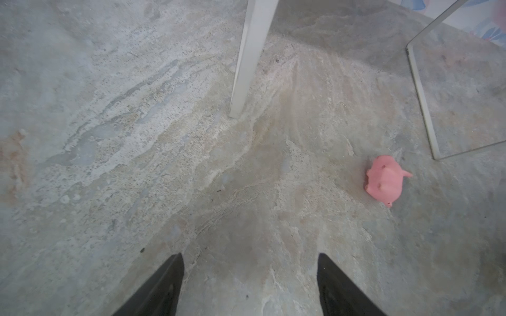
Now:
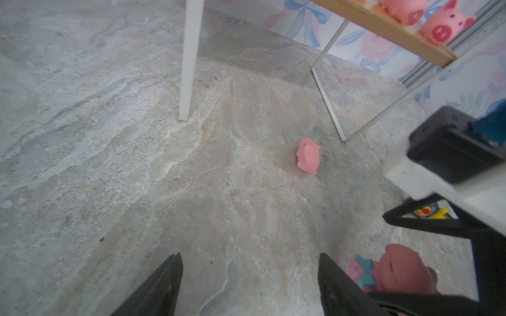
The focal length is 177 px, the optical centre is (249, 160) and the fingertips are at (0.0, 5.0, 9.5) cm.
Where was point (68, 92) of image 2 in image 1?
[121, 77]
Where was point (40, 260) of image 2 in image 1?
[89, 261]
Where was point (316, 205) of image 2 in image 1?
[383, 246]
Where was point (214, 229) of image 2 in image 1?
[254, 257]
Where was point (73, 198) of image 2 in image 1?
[120, 200]
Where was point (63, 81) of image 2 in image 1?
[117, 64]
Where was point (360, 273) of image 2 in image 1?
out of view
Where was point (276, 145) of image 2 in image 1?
[341, 157]
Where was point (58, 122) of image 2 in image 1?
[110, 112]
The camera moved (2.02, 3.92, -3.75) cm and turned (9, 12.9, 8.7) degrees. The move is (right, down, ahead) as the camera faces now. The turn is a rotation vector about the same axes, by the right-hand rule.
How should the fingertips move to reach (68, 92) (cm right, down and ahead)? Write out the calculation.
Match in image 1: (121, 77)
Lens distortion: small
With the camera's turn undone = (121, 77) rotated by (-9, -12.9, -8.7) degrees = (46, 121)
Shift in y = 121 − 92 = 29 px
Pixels from centre = 121 − 160 = -39 px
Depth = (focal length × move down − pixels from centre × move ahead) ÷ shift = (177 × 3.92 − (-39) × (-3.75)) ÷ 29 = (693.84 − 146.25) ÷ 29 = 547.59 ÷ 29 = 18.9 cm
Right of the camera ≈ -19.3 cm
Down from the camera ≈ -6.8 cm
From the fingertips = (right, down, depth) − fingertips = (-19.3, -6.8, 18.9) − (0.0, 5.0, 9.5) = (-19.3, -11.8, 9.4) cm
Is that point where the fingertips would close? no
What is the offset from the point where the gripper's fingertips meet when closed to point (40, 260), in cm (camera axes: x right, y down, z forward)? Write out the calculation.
Match in image 1: (89, 261)
Lens distortion: small
With the camera's turn undone = (89, 261) rotated by (-9, -12.9, -8.7) degrees = (-10, 383)
Shift in y = 383 − 260 = 123 px
Pixels from centre = 383 − 160 = 223 px
Depth = (focal length × move down − pixels from centre × move ahead) ÷ shift = (177 × 3.92 − 223 × (-3.75)) ÷ 123 = (693.84 − (-836.25)) ÷ 123 = 1530.09 ÷ 123 = 12.4 cm
Right of the camera ≈ -14.7 cm
Down from the camera ≈ 6.5 cm
From the fingertips = (right, down, depth) − fingertips = (-14.7, 6.5, 12.4) − (0.0, 5.0, 9.5) = (-14.7, 1.5, 2.9) cm
Is that point where the fingertips would close? no
